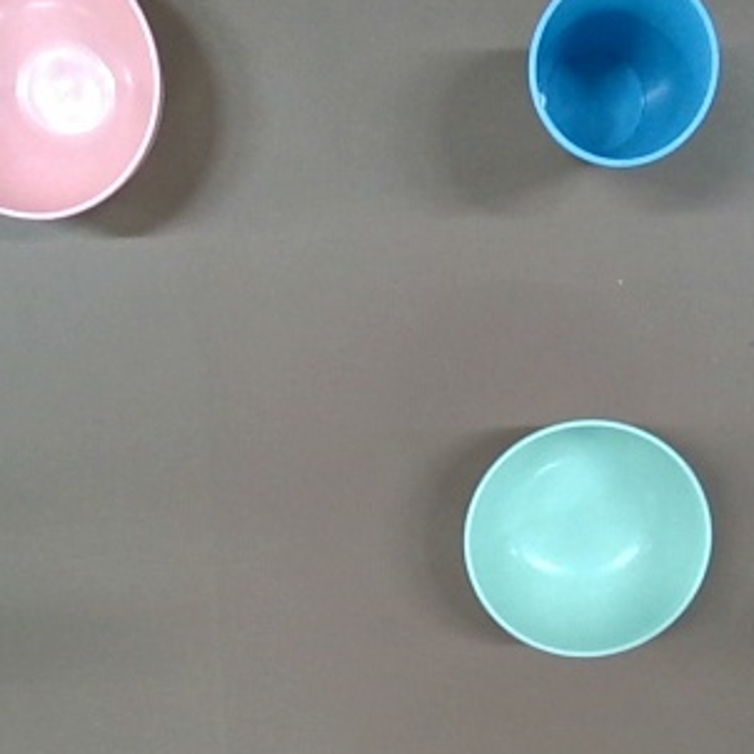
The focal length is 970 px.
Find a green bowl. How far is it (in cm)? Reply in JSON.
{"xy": [590, 515], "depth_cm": 57.2}
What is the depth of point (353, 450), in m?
0.57
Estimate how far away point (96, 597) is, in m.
0.59
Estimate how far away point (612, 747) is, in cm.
61.7
